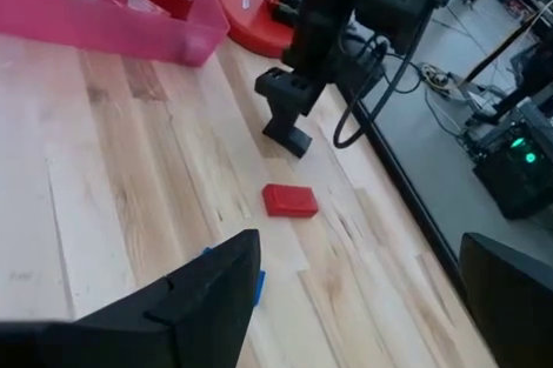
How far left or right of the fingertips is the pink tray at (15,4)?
left: 29.8 centimeters
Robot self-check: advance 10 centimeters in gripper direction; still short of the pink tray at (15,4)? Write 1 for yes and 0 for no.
1
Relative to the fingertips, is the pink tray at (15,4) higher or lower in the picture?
higher
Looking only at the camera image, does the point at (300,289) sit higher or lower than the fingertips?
lower
